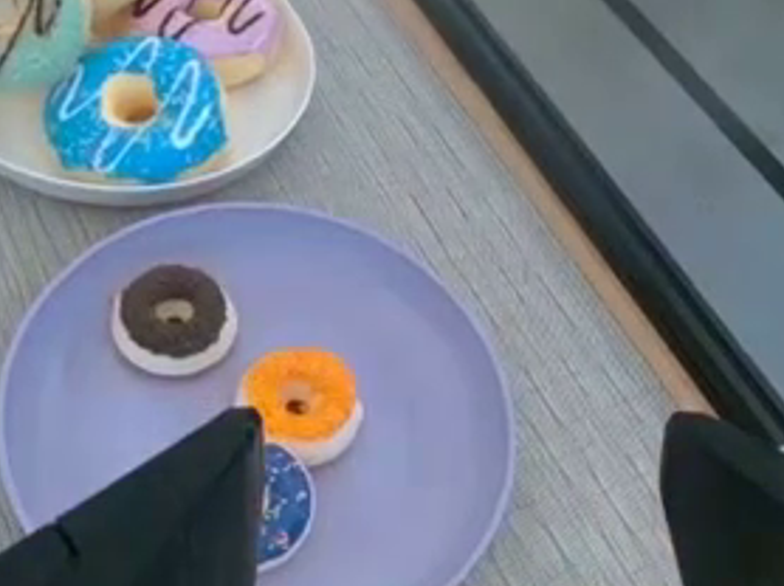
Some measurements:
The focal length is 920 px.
Moving the sprinkled donut at (204, 7) over to the lilac plate at (331, 291) requires a horizontal shift in the frame to the right.
The horizontal direction the lilac plate at (331, 291) must move in the image to reach the blue donut at (136, 125) is left.
the on-screen vertical direction for getting the lilac plate at (331, 291) to the blue donut at (136, 125) is up
